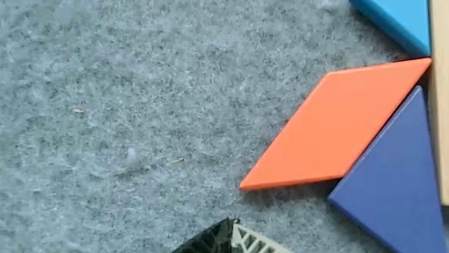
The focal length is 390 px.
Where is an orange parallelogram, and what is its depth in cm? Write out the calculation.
Location: (336, 125)
Endpoints: (304, 99), (365, 147)
Size in the image = √((365 − 304)² + (147 − 99)²) = 78 px
Physical size ≈ 2.5 cm
Depth = focal length × physical size ÷ size in the image = 390 × 2.5 ÷ 78 = 12.5 cm
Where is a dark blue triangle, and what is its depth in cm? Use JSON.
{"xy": [402, 201], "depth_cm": 12.2}
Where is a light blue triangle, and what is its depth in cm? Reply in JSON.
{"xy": [402, 3], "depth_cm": 12.8}
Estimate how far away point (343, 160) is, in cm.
12.5
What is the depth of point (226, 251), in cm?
11.8
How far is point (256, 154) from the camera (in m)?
0.14
